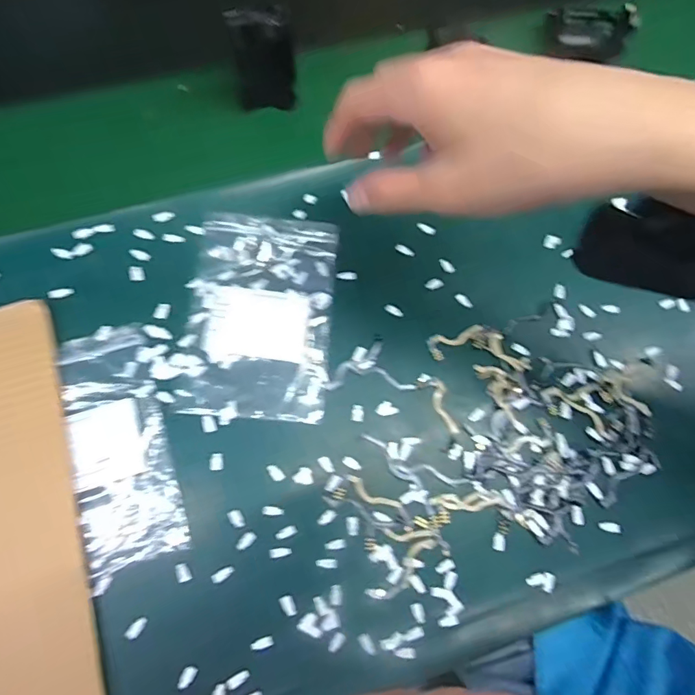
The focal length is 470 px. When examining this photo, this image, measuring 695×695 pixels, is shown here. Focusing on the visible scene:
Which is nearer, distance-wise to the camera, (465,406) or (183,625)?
(183,625)

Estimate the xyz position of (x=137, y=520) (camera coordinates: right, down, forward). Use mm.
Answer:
(-132, 108, 291)

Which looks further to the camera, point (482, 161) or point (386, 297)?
point (386, 297)

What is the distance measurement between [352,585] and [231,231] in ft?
0.855

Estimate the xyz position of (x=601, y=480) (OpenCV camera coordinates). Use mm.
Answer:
(173, 90, 318)

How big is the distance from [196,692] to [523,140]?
332 millimetres

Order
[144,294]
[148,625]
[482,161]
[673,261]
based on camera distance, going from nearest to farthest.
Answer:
[482,161] → [673,261] → [148,625] → [144,294]

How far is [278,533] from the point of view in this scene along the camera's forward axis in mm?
296

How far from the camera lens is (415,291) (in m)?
0.353

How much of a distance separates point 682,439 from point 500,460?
13.6 cm

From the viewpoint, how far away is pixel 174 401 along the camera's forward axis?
0.315 metres

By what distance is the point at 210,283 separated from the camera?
34.1 centimetres

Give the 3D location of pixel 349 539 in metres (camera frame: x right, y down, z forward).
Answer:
(0.001, 0.123, 0.298)

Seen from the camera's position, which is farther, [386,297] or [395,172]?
[386,297]

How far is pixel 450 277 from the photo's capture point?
0.360 meters

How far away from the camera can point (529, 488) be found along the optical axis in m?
0.313

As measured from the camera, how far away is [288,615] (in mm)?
283

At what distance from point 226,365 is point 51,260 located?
0.150 m

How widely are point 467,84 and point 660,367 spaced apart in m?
0.272

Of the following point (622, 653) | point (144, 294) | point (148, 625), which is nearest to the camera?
point (148, 625)

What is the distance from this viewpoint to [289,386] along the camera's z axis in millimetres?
323

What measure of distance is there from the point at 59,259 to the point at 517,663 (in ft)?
1.696

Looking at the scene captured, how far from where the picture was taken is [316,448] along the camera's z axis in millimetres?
313
